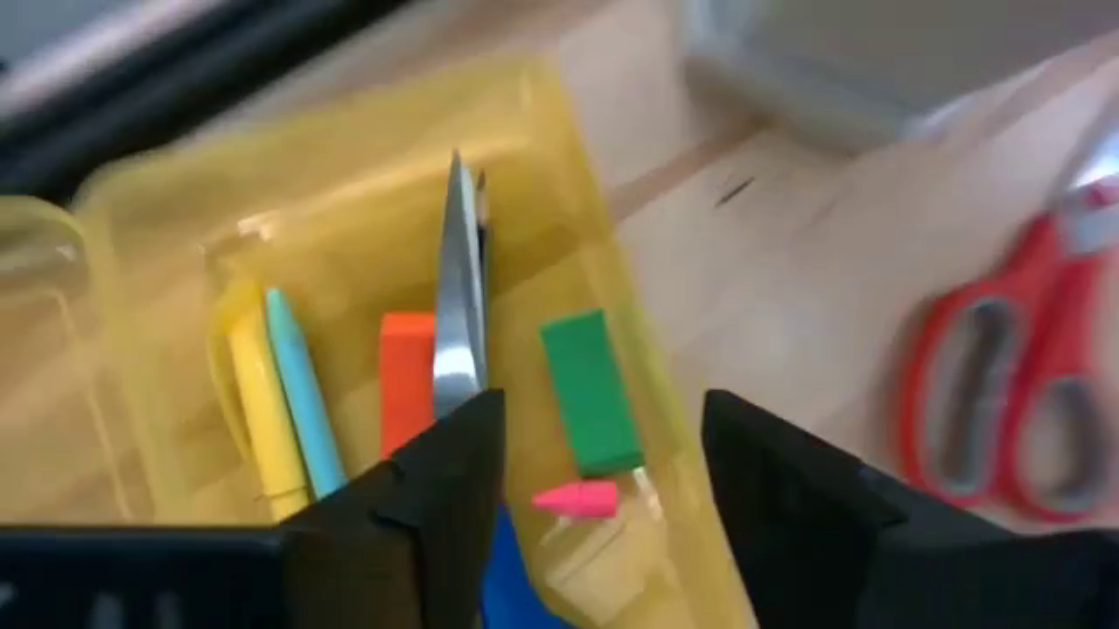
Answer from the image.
Operator: If this photo were cropped to just its right half, would most of the yellow marker at (263,393) survive the crop?
Robot: No
Operator: From the camera's view, a person staring at the yellow marker at (263,393) hears 'look at the blade'. Which way do they turn, left or right?
Robot: Right
Operator: Seen from the camera, does reaching the orange block at (406,378) from its right put the hand between the green block at (586,388) and the orange block at (406,378)?
Robot: Yes
Operator: Camera's view: is leftward or rightward the way to push the green block at (586,388) so it ends up touching the teal marker at (305,393)?
Robot: Leftward
